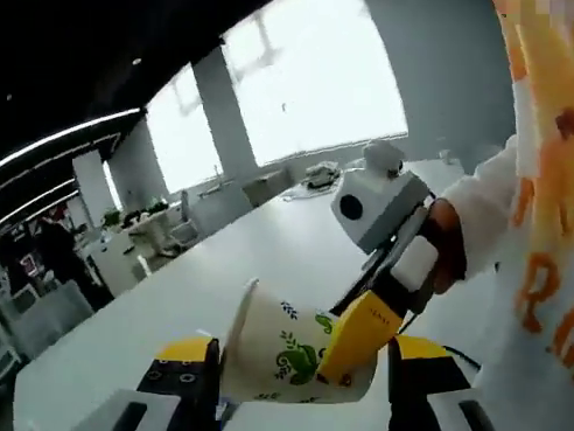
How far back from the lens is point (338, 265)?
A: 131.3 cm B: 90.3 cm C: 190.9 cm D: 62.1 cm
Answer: D
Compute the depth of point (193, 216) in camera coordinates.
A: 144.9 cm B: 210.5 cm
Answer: A
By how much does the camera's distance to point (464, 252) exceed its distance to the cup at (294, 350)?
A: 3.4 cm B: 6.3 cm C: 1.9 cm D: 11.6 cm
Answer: B
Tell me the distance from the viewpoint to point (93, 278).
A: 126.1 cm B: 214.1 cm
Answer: B
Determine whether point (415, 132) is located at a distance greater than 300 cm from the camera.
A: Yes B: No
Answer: B
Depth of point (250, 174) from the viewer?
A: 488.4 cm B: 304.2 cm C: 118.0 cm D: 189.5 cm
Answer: B
